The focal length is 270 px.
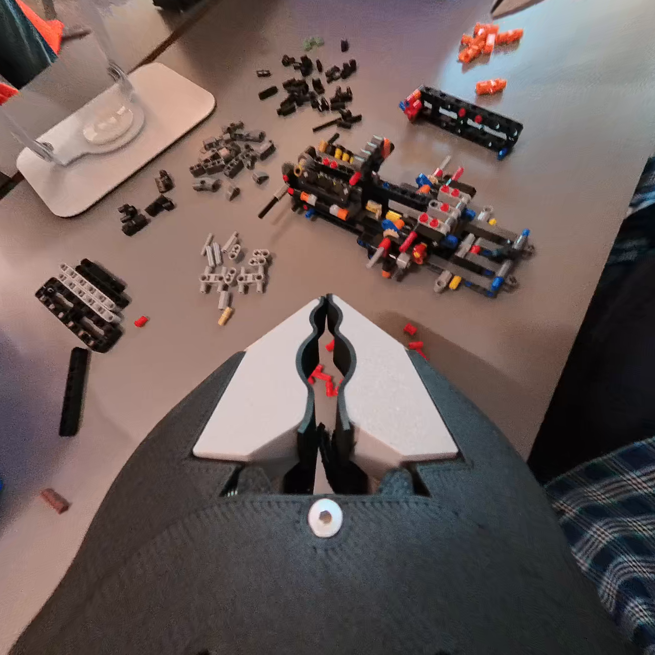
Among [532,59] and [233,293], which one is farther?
[532,59]

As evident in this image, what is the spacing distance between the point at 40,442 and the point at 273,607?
0.283 metres

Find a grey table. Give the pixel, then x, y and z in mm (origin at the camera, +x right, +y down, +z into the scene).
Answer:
(170, 372), at (-126, 36, 221)

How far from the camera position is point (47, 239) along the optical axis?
11.49 inches

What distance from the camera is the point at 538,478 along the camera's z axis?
0.181 metres

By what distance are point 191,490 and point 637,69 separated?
0.469 metres

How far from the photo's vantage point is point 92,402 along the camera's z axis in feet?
0.724

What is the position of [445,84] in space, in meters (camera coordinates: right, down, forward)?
(0.124, -0.256, 0.289)

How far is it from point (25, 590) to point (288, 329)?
262 mm

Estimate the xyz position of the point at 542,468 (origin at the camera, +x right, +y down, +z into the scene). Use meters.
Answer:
(0.142, 0.093, 0.181)

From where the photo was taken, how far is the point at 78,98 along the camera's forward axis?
0.379 m

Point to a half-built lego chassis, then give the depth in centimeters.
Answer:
(400, 212), 22.0 centimeters

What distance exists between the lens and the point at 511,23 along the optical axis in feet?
1.007

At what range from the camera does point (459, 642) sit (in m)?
0.037

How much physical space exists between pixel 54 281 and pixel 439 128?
15.70 inches

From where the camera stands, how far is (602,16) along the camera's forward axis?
0.949 ft

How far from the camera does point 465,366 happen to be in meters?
0.191

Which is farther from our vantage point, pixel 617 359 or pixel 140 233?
pixel 140 233
